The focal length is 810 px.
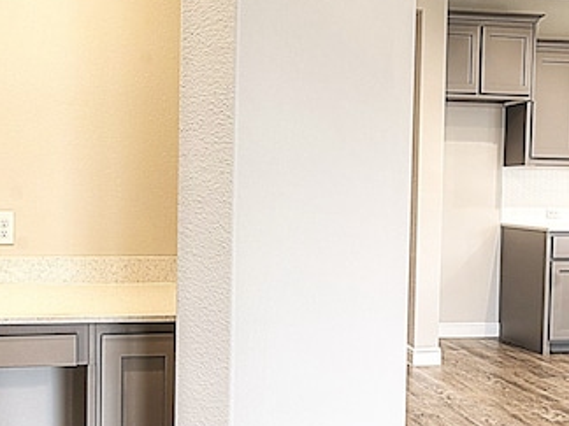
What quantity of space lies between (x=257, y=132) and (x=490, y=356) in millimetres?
4674

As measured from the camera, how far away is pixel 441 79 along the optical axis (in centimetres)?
551

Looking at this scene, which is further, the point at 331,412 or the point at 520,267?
the point at 520,267

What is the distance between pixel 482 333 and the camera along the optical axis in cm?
660

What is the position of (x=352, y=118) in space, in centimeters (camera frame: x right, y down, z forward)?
(17, -24, 205)

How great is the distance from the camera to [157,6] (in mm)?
2826

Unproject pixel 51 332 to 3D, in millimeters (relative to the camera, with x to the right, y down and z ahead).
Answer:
(-642, 330, 2189)

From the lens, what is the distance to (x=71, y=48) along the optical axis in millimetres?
2767

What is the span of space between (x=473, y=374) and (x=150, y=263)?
10.1 feet

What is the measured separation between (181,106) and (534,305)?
4927 millimetres

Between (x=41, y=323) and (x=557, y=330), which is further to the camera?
(x=557, y=330)

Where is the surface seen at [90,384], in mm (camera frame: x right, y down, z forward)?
(-540, 480, 2214)

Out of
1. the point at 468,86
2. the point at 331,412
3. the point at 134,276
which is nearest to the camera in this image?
the point at 331,412

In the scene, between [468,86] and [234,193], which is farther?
[468,86]

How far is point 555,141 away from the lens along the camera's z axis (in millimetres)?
6262

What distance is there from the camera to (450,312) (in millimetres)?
6513

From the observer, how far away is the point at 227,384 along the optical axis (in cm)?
156

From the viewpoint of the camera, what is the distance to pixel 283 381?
175 centimetres

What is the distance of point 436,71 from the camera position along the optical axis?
18.0ft

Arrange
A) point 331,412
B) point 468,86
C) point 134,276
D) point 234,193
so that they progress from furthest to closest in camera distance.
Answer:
1. point 468,86
2. point 134,276
3. point 331,412
4. point 234,193

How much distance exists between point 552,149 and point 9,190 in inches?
181

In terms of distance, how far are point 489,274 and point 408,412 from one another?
2.50 metres

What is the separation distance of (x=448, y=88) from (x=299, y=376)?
434 cm
